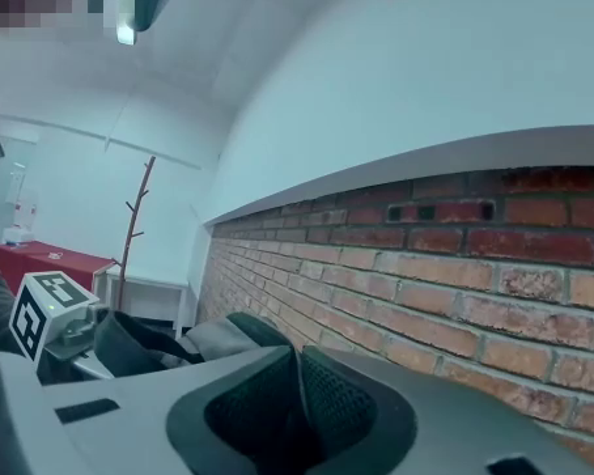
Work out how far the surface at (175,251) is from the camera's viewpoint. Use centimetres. 230
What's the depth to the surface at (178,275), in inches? 87
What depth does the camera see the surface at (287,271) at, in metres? 0.75
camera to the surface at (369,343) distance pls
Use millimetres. 392
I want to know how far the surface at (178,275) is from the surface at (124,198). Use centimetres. 114
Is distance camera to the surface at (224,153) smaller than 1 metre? no
